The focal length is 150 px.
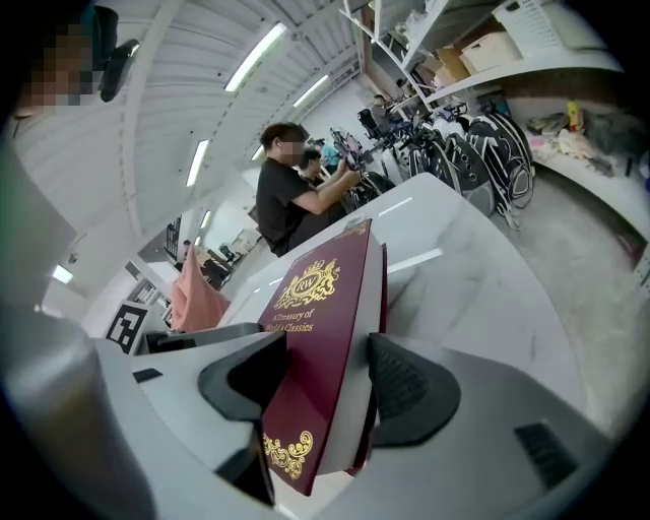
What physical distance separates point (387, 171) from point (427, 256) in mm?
1238

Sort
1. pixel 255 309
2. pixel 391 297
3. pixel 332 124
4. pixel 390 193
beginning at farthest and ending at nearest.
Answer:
1. pixel 332 124
2. pixel 255 309
3. pixel 390 193
4. pixel 391 297

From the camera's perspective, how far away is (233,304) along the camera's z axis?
2.409 feet

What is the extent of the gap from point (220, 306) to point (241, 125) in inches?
167.43

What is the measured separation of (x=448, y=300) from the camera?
127 mm

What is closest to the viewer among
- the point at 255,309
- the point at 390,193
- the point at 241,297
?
the point at 390,193

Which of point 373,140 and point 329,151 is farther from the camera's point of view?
point 373,140

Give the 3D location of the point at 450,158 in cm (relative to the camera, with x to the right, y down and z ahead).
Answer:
(51.9, -41.5, 46.0)

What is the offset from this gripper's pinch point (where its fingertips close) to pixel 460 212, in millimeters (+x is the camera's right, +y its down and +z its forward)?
(207, -122, 71)

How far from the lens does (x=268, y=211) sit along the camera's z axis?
2.599 feet

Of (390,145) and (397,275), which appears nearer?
(397,275)

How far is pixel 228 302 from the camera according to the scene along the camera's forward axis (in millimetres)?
954

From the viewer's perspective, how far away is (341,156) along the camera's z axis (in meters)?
2.933

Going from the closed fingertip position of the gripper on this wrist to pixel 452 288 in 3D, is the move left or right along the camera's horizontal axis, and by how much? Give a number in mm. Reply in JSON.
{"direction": "right", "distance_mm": 139}

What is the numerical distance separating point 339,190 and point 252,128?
4.549 m

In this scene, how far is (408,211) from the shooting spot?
0.268m

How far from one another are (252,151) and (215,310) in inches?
204.12

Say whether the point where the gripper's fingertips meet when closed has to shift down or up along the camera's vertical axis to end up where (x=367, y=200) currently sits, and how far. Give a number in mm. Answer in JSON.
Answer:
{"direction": "up", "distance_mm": 406}

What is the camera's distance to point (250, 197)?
14.008ft

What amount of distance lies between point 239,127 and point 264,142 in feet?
12.109

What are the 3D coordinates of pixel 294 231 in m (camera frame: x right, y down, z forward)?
(-0.175, -0.163, 0.866)

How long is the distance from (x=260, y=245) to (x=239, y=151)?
10.024 feet

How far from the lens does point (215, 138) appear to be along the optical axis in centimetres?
247.1

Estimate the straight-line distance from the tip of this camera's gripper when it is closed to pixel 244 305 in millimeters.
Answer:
585

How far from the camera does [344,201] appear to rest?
86.7cm

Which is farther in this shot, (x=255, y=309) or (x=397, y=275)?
(x=255, y=309)

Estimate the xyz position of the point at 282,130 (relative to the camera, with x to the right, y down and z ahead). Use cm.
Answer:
(-23.0, -71.3, 68.7)
